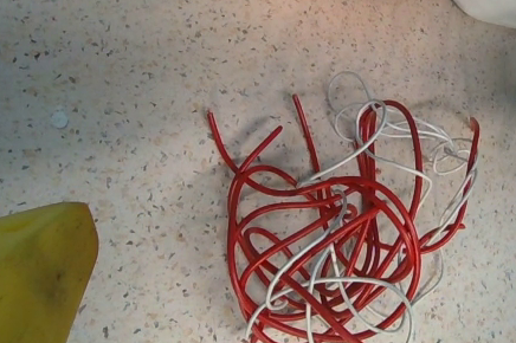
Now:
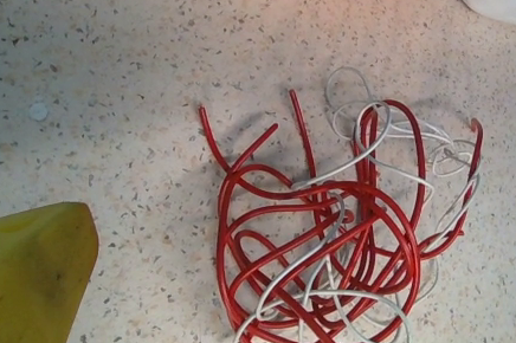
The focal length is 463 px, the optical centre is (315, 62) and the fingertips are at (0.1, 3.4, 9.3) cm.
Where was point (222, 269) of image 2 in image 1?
[233, 264]
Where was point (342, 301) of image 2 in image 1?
[348, 292]
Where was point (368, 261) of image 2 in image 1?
[373, 255]
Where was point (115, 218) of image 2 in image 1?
[132, 217]
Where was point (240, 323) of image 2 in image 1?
[252, 312]
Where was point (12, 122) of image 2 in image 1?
[36, 130]
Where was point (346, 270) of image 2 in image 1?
[349, 261]
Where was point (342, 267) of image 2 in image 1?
[346, 259]
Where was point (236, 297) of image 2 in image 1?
[246, 290]
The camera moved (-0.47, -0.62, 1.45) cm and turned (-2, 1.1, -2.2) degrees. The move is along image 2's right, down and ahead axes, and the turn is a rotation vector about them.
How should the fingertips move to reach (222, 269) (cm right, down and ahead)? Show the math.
In image 1: (233, 264)
Lens distortion: small
Corrected for the turn = (233, 264) rotated by (2, -1.1, 2.2) degrees = (218, 242)
Shift in y = 242 - 269 = -27 px
Pixels from centre = 242 - 62 = 180 px
Depth = (focal length · move down - pixels from centre · move ahead) / shift = (463 · (-0.62) - 180 · 1.45) / (-27) = (-287.06 - 261) / (-27) = -548.06 / (-27) = 20.3 cm
Right of the camera = (x - centre x) · depth / focal length = (222 - 315) · 20.3 / 463 = -4.1 cm
Down from the camera = (y - centre y) · depth / focal length = (269 - 62) · 20.3 / 463 = 9.1 cm
From the fingertips = (right, down, depth) - fingertips = (-4.1, 9.1, 20.3) - (0.1, 3.4, 9.3) = (-4.2, 5.7, 11.0) cm
Between the fingers? no
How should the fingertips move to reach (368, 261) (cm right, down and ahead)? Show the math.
In image 1: (373, 255)
Lens distortion: small
Corrected for the turn = (373, 255) rotated by (2, -1.1, 2.2) degrees = (356, 238)
Shift in y = 238 - 261 = -23 px
Pixels from centre = 238 - 62 = 176 px
Depth = (focal length · move down - pixels from centre · move ahead) / shift = (463 · (-0.62) - 176 · 1.45) / (-23) = (-287.06 - 255.2) / (-23) = -542.26 / (-23) = 23.6 cm
Right of the camera ≈ 2.7 cm
Down from the camera ≈ 10.3 cm
From the fingertips = (right, down, depth) - fingertips = (2.7, 10.3, 23.6) - (0.1, 3.4, 9.3) = (2.6, 6.9, 14.3) cm
Between the fingers? no
